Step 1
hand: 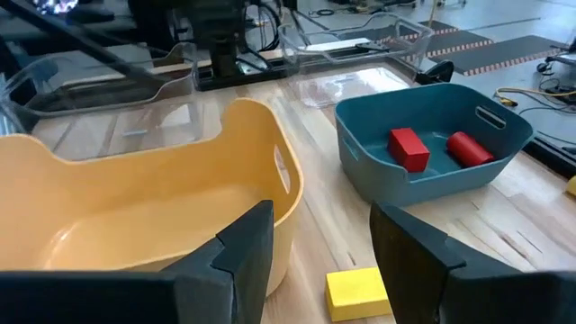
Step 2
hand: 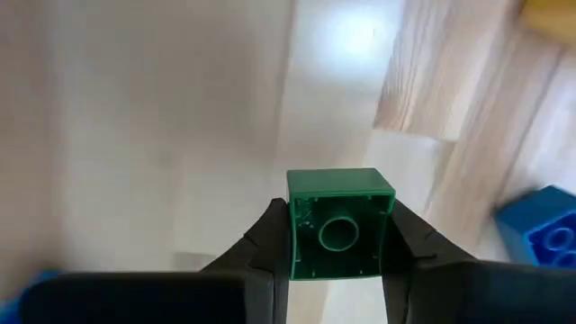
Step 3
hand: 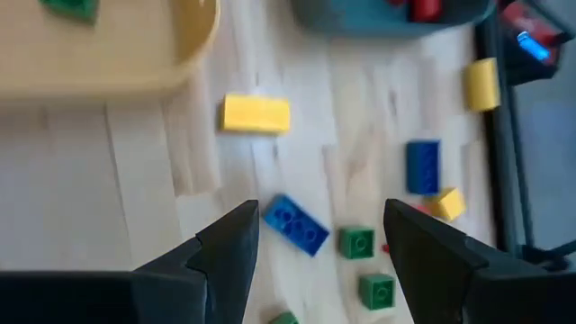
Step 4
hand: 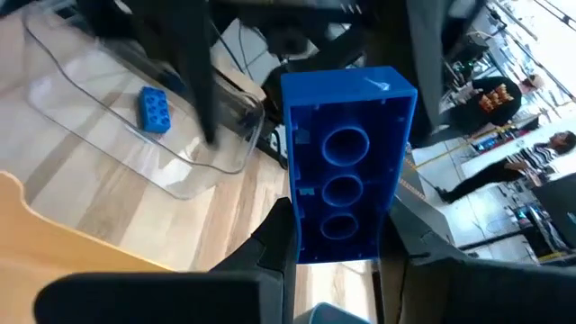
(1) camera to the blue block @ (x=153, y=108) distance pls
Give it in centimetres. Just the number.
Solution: 41.5
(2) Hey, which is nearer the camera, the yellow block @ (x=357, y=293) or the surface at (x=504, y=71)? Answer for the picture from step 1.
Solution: yellow block @ (x=357, y=293)
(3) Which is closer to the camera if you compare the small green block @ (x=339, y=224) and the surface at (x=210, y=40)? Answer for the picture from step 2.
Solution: small green block @ (x=339, y=224)
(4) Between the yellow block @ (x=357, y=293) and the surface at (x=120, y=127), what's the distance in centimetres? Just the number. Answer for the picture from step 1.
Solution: 47.4
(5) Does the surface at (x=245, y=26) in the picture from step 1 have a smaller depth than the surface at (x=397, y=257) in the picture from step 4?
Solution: no
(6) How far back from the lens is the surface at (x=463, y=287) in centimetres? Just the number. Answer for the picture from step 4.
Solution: 4.3
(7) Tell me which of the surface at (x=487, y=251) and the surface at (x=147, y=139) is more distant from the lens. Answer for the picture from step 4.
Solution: surface at (x=487, y=251)
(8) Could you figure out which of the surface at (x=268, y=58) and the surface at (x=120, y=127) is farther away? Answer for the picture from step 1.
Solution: surface at (x=268, y=58)
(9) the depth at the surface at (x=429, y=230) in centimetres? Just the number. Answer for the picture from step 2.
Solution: 7.8
